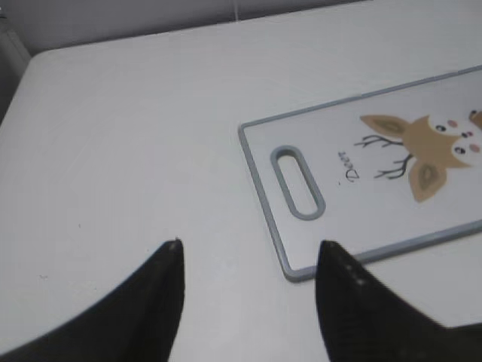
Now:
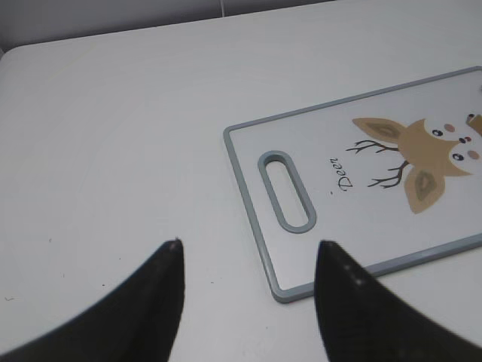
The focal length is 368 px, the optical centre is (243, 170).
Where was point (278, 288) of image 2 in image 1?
[289, 268]
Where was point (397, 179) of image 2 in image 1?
[401, 171]
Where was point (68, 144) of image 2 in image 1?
[94, 140]
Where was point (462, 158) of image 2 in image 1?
[463, 151]
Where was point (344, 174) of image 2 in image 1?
[351, 167]
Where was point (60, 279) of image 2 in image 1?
[90, 260]
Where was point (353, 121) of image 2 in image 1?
[361, 117]
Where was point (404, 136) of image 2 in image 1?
[409, 132]
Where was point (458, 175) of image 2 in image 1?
[459, 167]
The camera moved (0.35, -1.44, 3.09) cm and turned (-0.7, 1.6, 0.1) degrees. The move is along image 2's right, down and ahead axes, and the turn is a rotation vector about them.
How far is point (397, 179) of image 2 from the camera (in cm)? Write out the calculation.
Match in image 1: (401, 171)
Lens distortion: small
Without the rotation = (401, 171) rotated by (0.7, -1.6, -0.1) degrees = (389, 166)
Disparity in y = 166 - 179 = -13 px
Pixels from centre = 166 - 170 = -4 px
Depth = (focal length · move down - pixels from centre · move ahead) / disparity = (368 · (-1.44) - (-4) · 3.09) / (-13) = (-529.92 - (-12.36)) / (-13) = -517.56 / (-13) = 39.8 cm
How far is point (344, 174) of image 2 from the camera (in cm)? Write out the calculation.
Match in image 1: (351, 167)
Lens distortion: small
Without the rotation = (351, 167) rotated by (0.7, -1.6, -0.1) degrees = (340, 162)
Disparity in y = 162 - 174 = -12 px
Pixels from centre = 162 - 170 = -8 px
Depth = (focal length · move down - pixels from centre · move ahead) / disparity = (368 · (-1.44) - (-8) · 3.09) / (-12) = (-529.92 - (-24.72)) / (-12) = -505.2 / (-12) = 42.1 cm
